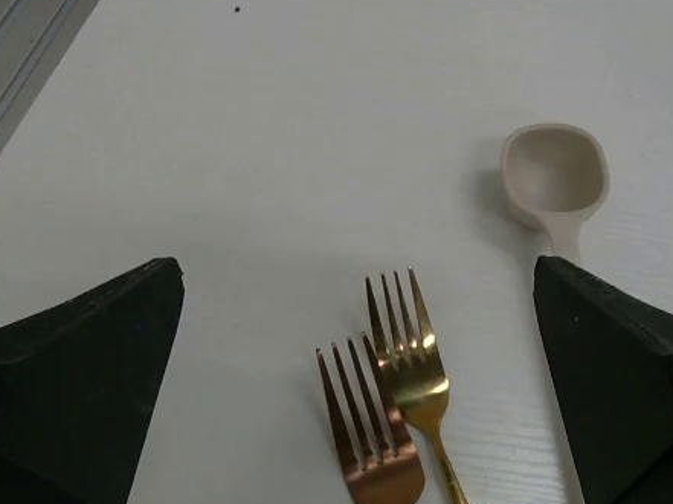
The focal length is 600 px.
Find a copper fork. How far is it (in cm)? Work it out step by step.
Pixel: (383, 478)
Edges: (342, 466), (413, 442)
Size in the image = √((413 − 342)² + (466 − 442)²) = 75 px
Real size ≈ 2.6 cm
Distance = focal length × real size / size in the image = 600 × 2.6 / 75 = 20.8 cm
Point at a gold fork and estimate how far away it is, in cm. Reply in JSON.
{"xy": [411, 365], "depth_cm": 22.5}
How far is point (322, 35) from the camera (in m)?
0.335
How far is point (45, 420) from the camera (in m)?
0.091
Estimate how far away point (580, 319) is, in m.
0.118
